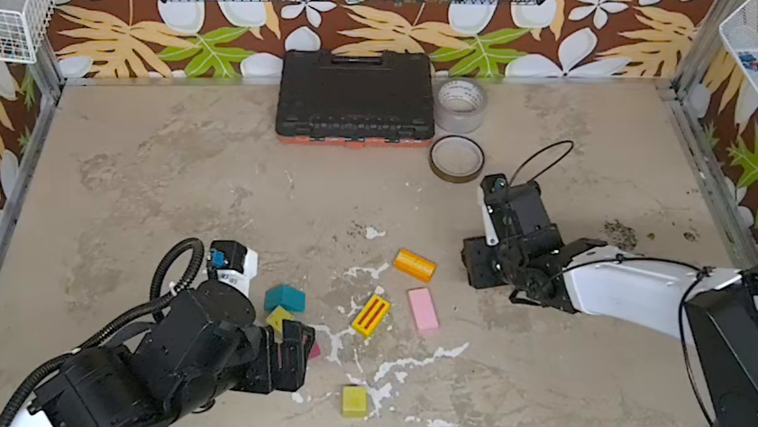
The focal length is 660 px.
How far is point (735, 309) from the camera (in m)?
0.494
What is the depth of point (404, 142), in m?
1.107
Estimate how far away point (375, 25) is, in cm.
116.2
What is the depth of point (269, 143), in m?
1.138
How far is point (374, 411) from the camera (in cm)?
85.8
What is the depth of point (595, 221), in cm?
104.8
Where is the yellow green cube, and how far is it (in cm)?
(355, 403), 83.5 cm
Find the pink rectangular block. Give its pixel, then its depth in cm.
(425, 318), 93.5 cm
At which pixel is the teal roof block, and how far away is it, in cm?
(294, 300), 95.4 cm
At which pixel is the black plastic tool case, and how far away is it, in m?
(324, 99), 1.152 m
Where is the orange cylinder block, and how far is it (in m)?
(415, 265), 0.980 m
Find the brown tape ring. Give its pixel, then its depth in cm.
(454, 157), 111.4 cm
